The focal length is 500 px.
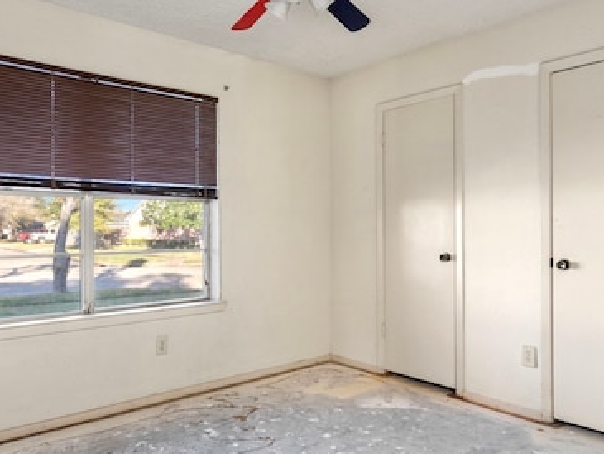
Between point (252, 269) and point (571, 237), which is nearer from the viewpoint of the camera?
point (571, 237)

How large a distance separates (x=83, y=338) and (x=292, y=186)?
1.94 m

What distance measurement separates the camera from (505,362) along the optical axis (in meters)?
3.18

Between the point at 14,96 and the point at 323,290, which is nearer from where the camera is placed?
the point at 14,96

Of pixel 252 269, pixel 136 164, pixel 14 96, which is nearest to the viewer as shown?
pixel 14 96

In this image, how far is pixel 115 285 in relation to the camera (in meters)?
3.19

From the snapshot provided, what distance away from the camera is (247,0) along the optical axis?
2820 millimetres

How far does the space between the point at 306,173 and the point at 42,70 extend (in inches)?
82.1

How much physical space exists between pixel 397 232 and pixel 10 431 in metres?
2.81

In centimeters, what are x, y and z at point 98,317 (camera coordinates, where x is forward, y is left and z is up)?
(300, 124, -55)

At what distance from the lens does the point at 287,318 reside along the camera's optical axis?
4.01 meters

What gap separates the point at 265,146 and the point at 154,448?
2.26 metres

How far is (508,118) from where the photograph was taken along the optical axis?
316 cm

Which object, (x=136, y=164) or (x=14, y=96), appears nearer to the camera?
(x=14, y=96)

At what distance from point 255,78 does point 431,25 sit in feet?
4.37

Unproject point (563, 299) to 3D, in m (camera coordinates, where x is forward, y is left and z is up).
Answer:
(2.93, -1.51, -0.42)

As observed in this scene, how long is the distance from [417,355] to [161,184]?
220cm

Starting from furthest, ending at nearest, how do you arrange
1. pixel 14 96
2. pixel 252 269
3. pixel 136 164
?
pixel 252 269
pixel 136 164
pixel 14 96

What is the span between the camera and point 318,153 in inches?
167

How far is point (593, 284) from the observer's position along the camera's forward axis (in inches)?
111

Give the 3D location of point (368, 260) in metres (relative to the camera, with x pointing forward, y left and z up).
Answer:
(4.04, -0.53, -0.28)

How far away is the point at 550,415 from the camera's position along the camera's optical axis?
297cm

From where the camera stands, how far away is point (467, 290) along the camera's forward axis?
3377 millimetres
